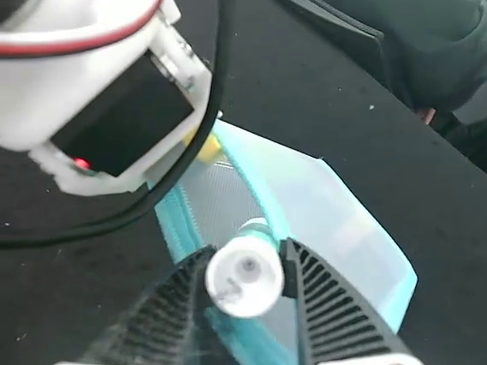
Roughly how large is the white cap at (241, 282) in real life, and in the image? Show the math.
Physical span ≈ 2.3 cm
Endpoints: (221, 308), (271, 246)
Apparent span = √((271 - 221)² + (308 - 246)²) = 80 px
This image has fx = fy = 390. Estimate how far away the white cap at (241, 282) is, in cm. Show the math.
Depth = focal length · physical span / apparent span = 390 · 2.3 / 80 = 11.2 cm
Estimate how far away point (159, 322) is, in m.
0.091
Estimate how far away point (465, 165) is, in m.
0.392
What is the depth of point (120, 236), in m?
0.243
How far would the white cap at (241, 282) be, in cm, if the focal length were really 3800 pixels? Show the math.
Depth = focal length · physical span / apparent span = 3800 · 2.3 / 80 = 109.2 cm
